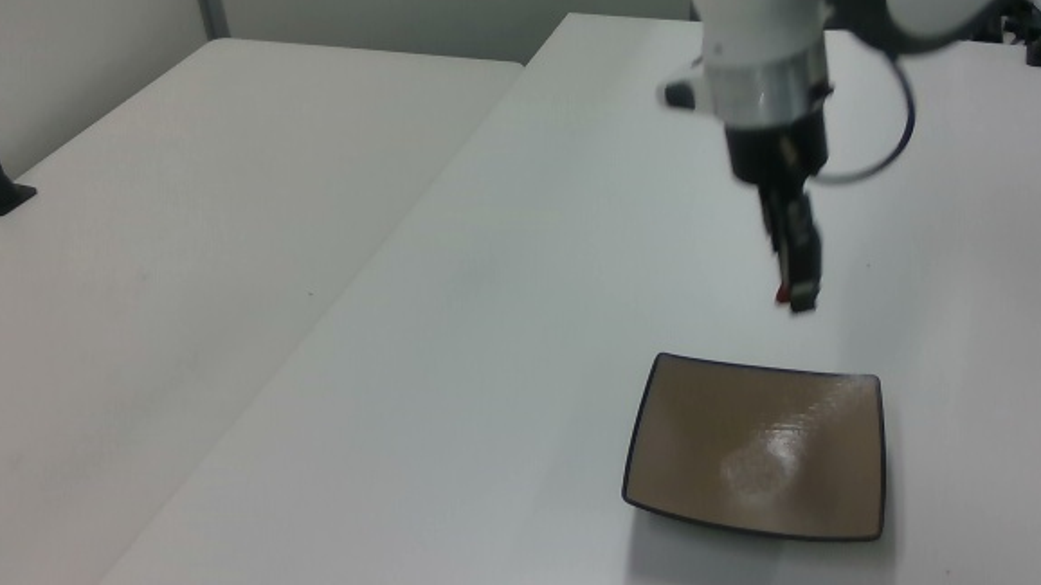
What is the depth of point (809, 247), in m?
0.833
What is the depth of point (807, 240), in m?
0.826
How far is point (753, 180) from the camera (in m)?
0.842
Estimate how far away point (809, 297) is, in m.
0.897
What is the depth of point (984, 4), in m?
0.678
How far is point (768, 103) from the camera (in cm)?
79.3
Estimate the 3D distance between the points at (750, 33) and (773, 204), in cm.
15.2
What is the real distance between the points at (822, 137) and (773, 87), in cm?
7.1
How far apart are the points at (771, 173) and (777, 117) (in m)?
0.049
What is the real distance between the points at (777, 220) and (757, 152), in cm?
6.9
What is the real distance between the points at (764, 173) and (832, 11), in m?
0.126
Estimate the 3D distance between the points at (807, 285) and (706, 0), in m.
0.252
